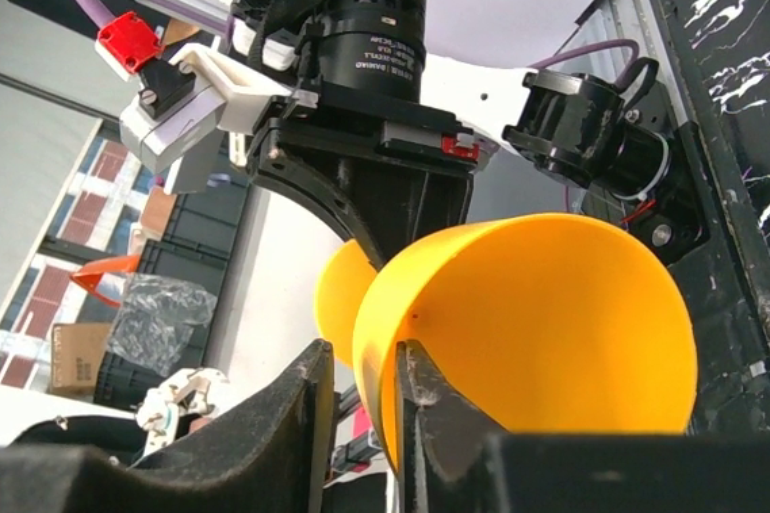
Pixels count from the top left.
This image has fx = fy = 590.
### I need the approach-axis distance from the fingertips to the yellow cup at pixel column 536, row 299. I need it in centimeters. A rough figure will do.
3 centimetres.

### Please say whether the yellow cup at pixel column 536, row 299 lies to the right of the robot's hand. Return a boolean.
True

